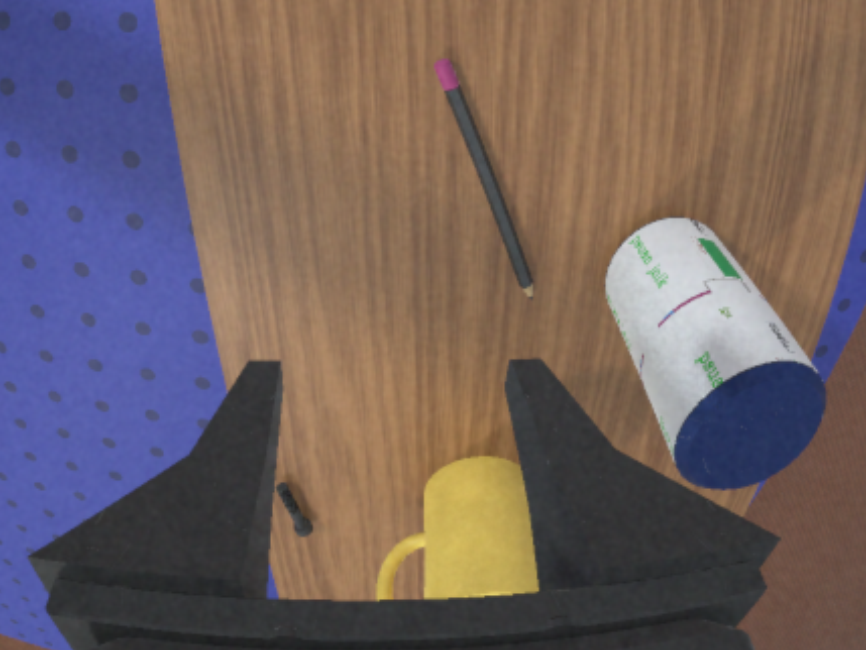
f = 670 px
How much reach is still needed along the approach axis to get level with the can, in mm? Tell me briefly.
About 66 mm along the axis.
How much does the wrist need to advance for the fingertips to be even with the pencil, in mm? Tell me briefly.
Around 168 mm forward.
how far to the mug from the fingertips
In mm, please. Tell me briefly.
250 mm in a straight line.
